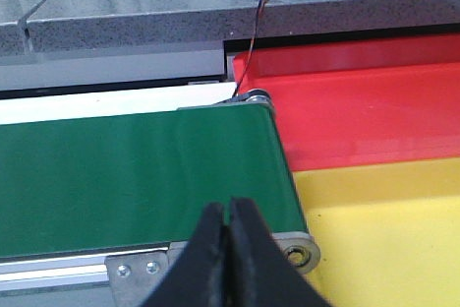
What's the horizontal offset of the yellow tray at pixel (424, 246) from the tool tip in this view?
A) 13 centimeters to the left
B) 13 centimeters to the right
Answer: B
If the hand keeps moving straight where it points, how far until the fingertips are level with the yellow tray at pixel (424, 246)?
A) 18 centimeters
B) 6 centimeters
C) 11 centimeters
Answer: A
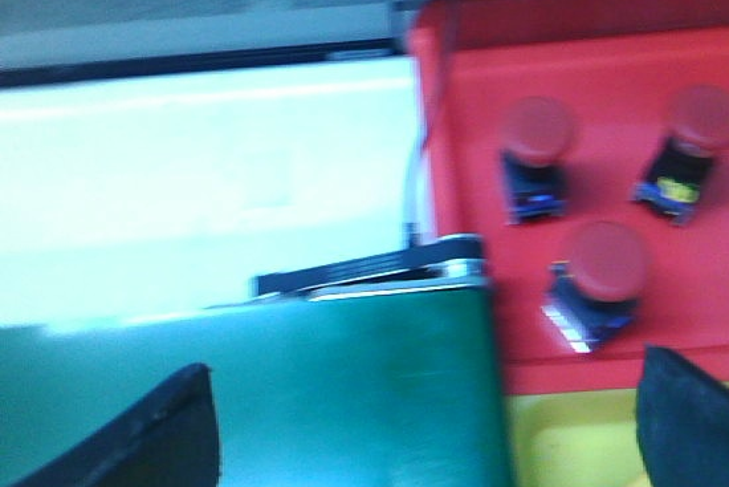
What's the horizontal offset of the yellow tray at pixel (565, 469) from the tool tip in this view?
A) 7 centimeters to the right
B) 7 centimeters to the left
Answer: A
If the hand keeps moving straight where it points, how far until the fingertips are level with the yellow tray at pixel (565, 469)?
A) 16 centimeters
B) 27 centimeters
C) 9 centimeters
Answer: A
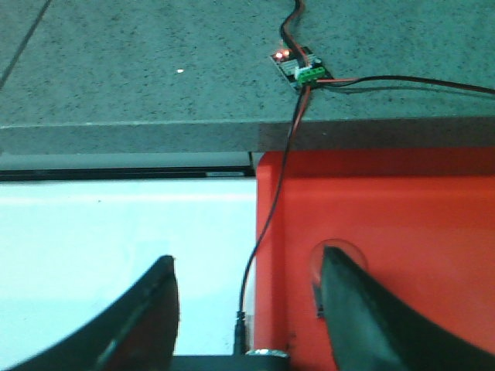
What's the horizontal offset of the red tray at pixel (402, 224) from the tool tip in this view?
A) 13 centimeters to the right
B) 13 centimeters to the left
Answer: A
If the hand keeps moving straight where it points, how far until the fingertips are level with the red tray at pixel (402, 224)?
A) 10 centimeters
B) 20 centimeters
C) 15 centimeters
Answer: B
